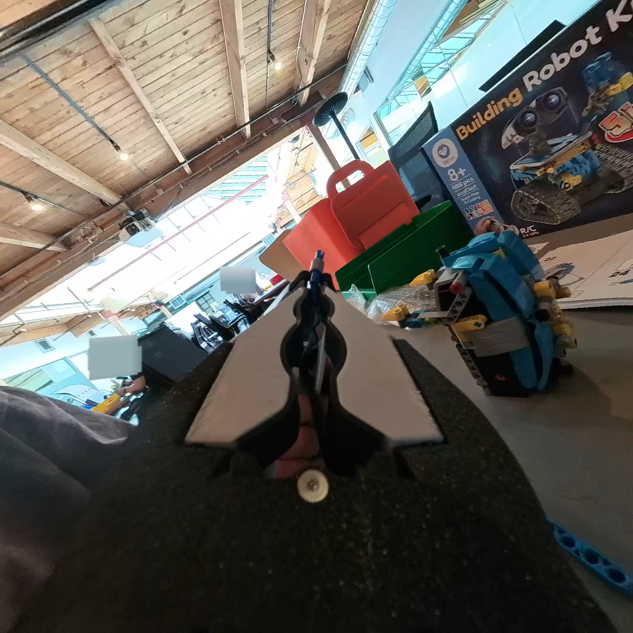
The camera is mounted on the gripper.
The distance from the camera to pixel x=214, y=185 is 4.97m.
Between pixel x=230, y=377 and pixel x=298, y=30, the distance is 5.45m.
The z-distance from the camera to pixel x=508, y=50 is 3.14m.
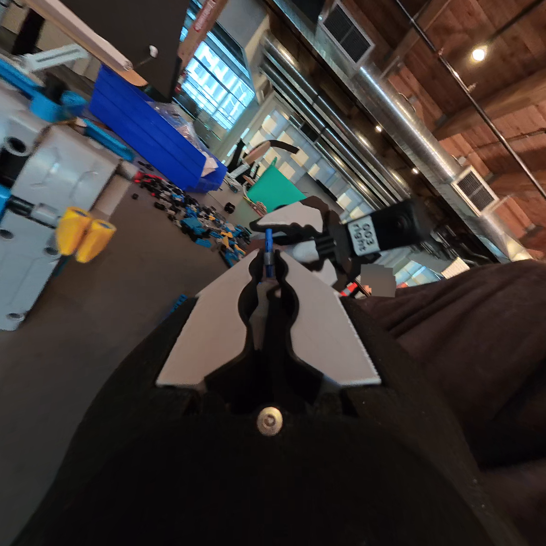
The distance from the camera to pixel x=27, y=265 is 0.11m.
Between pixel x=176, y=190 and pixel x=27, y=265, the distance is 0.45m.
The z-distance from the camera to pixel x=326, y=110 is 4.69m.
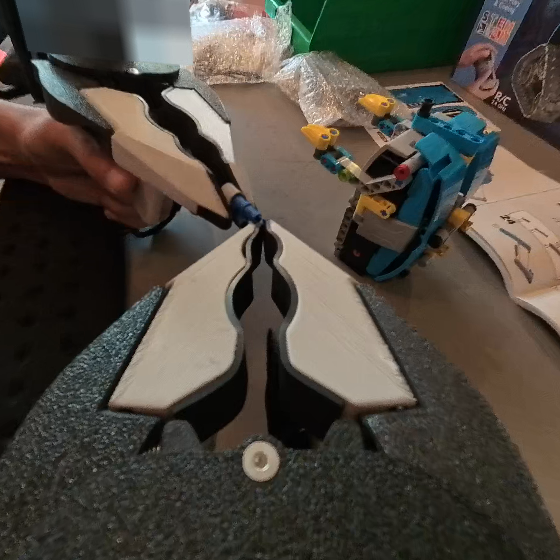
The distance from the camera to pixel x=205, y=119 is 0.16m.
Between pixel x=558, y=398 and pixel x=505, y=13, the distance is 0.43m.
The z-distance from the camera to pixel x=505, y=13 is 0.37m.
